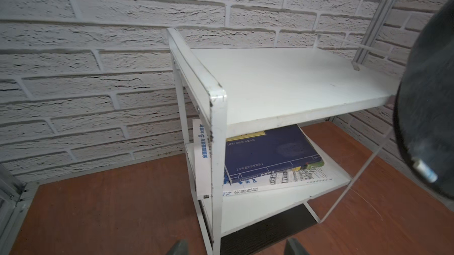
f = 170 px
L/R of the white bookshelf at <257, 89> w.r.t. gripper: right
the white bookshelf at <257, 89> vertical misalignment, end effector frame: up 0.060 m
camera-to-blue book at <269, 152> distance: 0.319 m
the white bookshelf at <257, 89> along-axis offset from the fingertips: 0.116 m
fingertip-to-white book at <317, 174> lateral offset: right 0.151 m
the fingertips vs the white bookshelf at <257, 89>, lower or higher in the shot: lower
